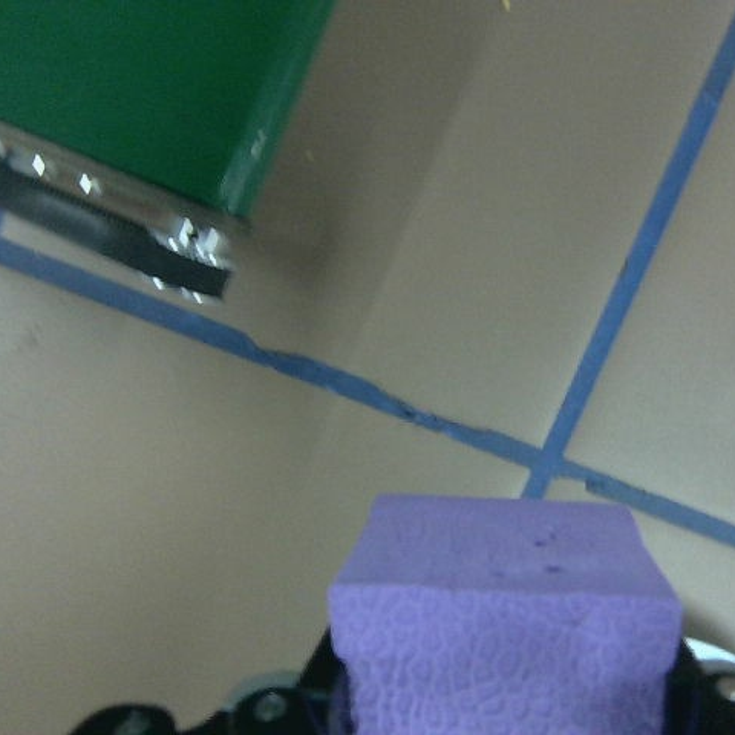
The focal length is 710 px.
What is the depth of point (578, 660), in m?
0.120
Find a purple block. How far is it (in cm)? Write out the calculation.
Location: (489, 616)
Opposite edges: (329, 615), (680, 615)
Size in pixels = 680 − 329 = 351 px
True size ≈ 5.9 cm
Distance from the camera = focal length × true size ÷ size in pixels = 710 × 5.9 ÷ 351 = 11.9 cm
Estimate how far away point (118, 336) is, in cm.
26.6
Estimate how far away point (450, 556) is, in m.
0.130
